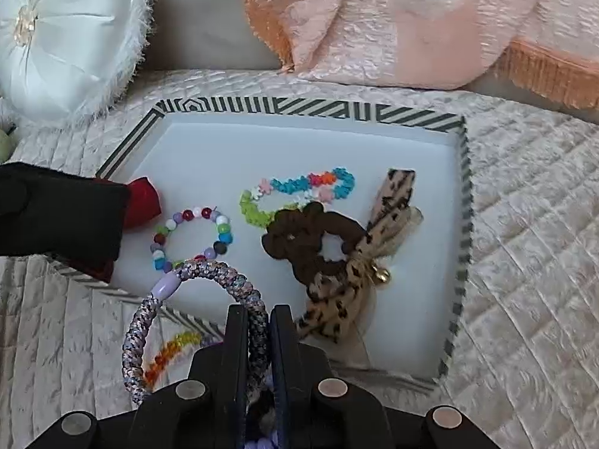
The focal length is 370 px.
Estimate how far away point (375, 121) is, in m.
0.318
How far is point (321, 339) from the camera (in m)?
0.205
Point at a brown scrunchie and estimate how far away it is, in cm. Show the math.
Pixel: (295, 232)
Edges: (293, 271), (326, 212)
Size in the image = sqrt((326 - 293)^2 + (271 - 212)^2) = 68 px
True size ≈ 4.7 cm
Depth = focal length * true size / size in the image = 370 * 4.7 / 68 = 25.6 cm
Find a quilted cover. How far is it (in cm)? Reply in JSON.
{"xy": [553, 259], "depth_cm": 20.8}
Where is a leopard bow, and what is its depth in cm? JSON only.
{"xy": [337, 299], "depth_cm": 20.6}
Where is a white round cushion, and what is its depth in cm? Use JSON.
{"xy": [73, 8], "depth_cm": 40.6}
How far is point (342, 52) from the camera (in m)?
0.398
